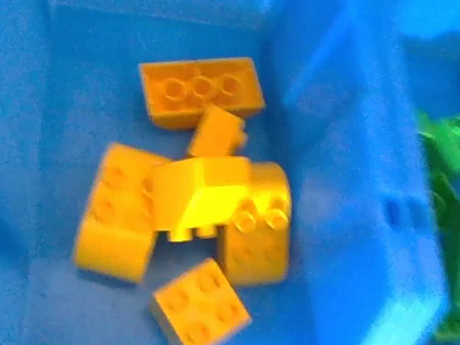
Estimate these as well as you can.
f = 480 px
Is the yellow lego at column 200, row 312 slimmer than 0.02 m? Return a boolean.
false
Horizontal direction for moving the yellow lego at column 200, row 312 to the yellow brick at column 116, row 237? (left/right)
left
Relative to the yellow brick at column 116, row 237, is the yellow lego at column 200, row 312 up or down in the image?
down
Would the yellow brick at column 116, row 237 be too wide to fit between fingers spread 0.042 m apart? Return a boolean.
false
